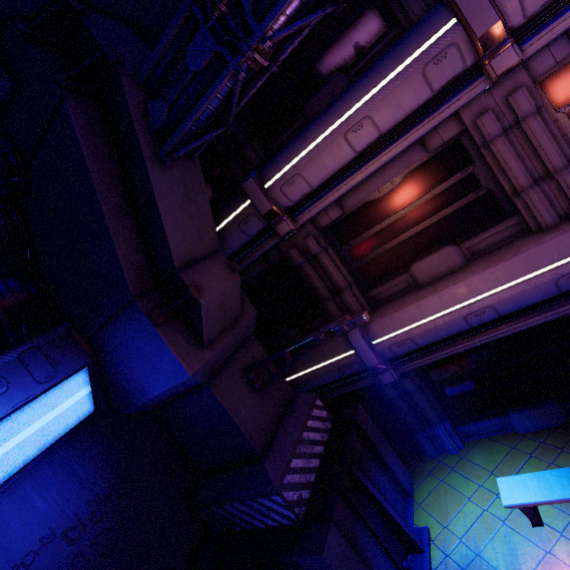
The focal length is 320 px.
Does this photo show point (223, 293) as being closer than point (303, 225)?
Yes

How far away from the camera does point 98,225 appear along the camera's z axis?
5.45m

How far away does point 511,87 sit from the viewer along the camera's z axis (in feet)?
20.4

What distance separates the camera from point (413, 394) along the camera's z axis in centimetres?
921

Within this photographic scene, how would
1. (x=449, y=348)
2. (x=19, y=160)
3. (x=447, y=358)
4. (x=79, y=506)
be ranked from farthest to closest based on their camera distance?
(x=447, y=358)
(x=449, y=348)
(x=79, y=506)
(x=19, y=160)

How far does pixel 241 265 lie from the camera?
29.9ft

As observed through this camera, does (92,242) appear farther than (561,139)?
No

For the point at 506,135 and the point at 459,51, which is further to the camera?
the point at 506,135

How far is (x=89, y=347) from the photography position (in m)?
6.78

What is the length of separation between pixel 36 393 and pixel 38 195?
364 centimetres

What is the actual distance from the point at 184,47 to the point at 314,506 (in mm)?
8779

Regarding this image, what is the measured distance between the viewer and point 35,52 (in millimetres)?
4749

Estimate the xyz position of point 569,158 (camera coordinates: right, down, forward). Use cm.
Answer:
(546, -243, 641)

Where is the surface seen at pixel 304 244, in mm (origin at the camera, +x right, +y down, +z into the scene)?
(494, -1087, 8733)

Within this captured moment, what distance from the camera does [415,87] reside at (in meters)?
6.10

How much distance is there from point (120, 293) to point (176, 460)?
503 cm

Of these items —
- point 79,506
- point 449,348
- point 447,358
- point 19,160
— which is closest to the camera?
point 19,160

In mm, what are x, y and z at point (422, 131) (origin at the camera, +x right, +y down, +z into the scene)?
(2729, -3068, 6542)

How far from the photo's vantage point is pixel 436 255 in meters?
7.79

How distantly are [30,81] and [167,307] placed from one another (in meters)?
4.22

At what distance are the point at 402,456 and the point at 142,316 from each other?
908 centimetres

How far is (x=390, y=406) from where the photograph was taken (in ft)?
32.7

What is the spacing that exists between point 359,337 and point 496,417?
14.9 feet
